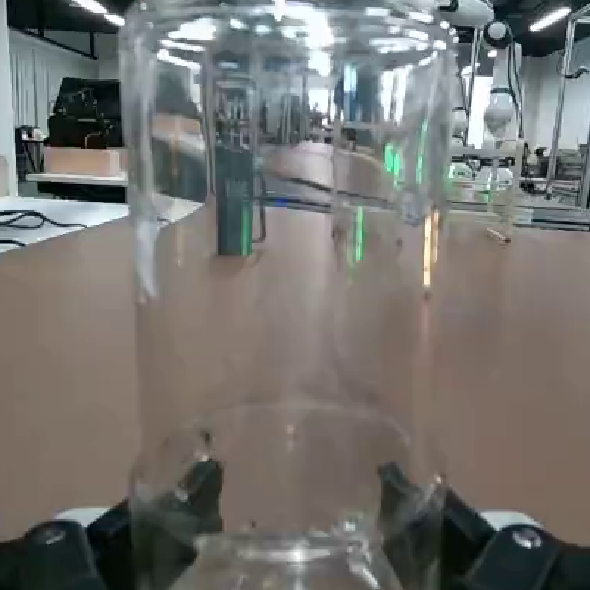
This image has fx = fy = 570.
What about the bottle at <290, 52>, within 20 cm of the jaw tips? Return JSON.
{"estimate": true}
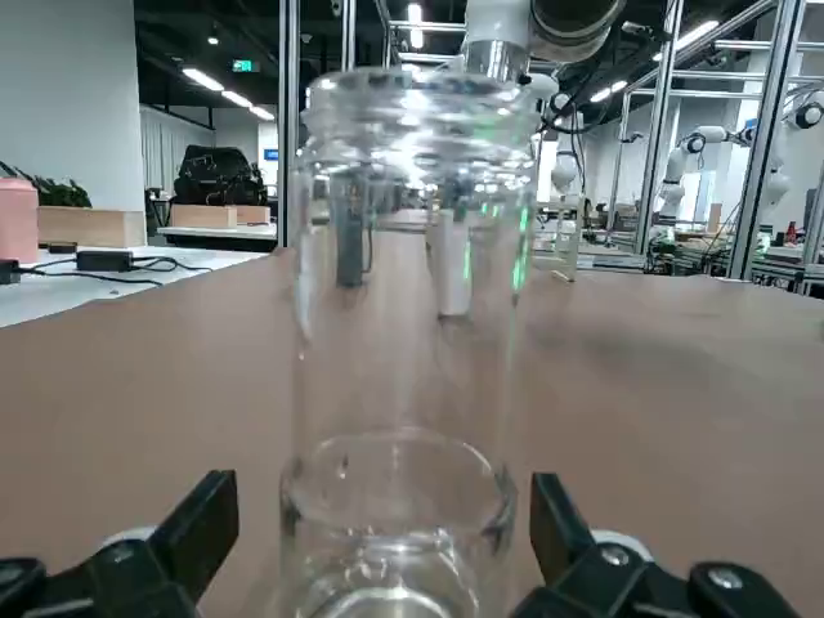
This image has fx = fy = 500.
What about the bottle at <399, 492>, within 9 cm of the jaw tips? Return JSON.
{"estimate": true}
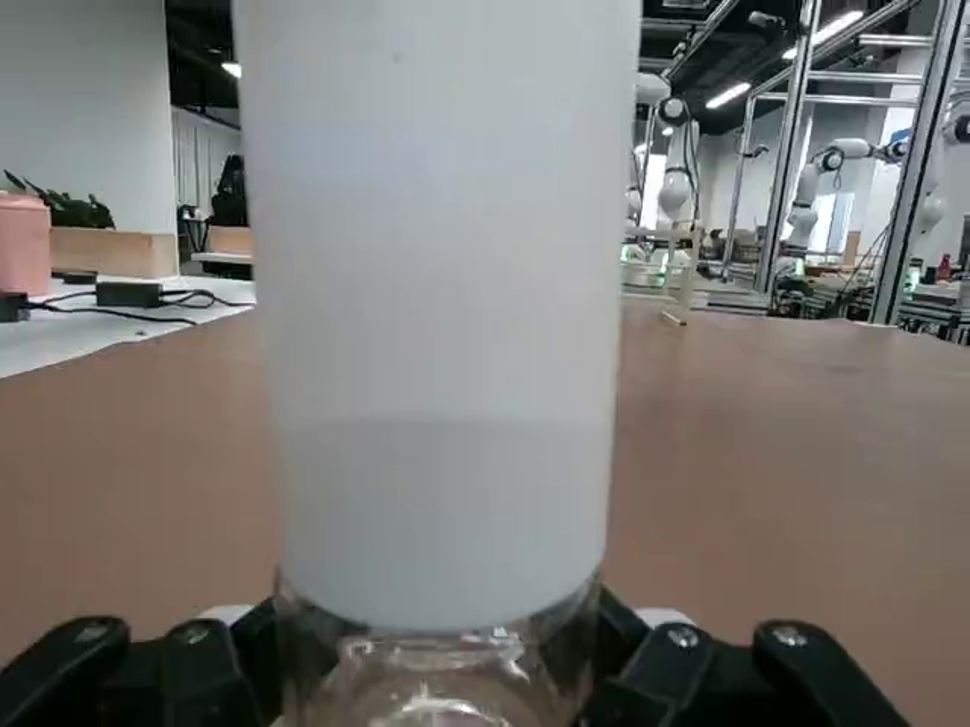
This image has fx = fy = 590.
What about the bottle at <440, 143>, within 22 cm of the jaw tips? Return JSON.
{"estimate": true}
